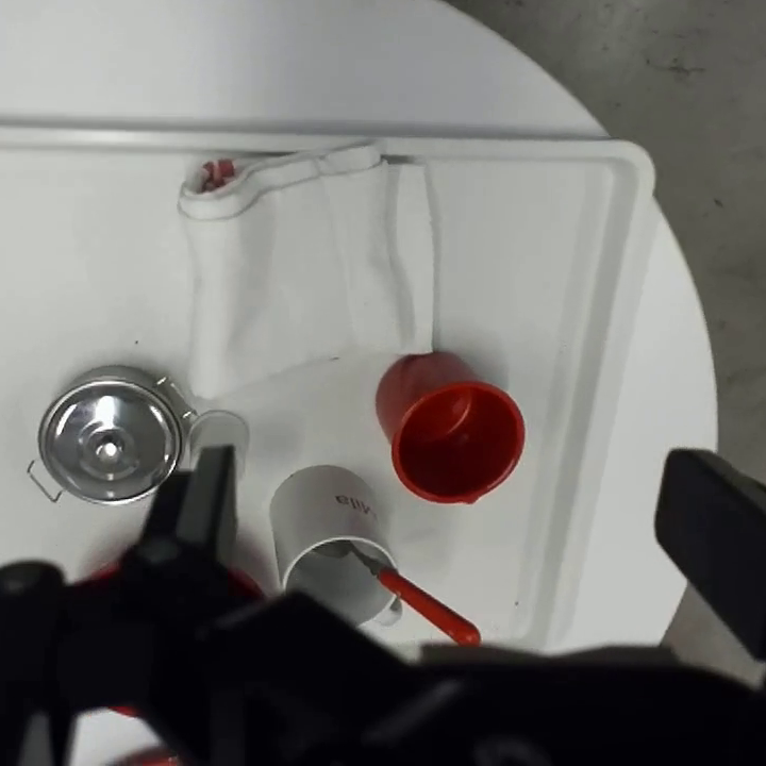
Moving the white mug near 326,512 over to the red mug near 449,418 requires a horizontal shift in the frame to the right.
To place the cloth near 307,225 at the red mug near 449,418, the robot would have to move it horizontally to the right in the image.
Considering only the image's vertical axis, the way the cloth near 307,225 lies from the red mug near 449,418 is up.
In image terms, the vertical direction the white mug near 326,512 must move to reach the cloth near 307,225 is up.
